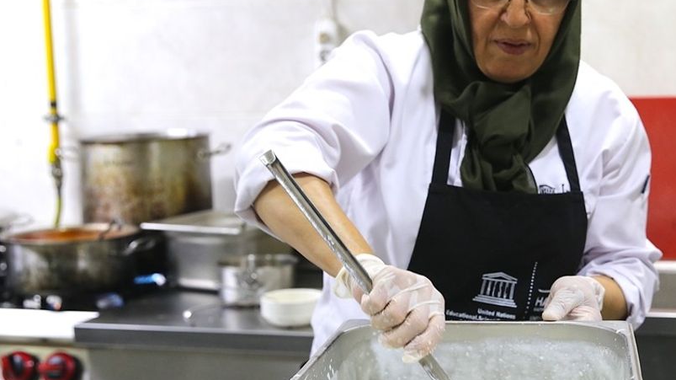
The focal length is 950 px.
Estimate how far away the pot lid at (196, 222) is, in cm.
252.7
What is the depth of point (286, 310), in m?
2.16
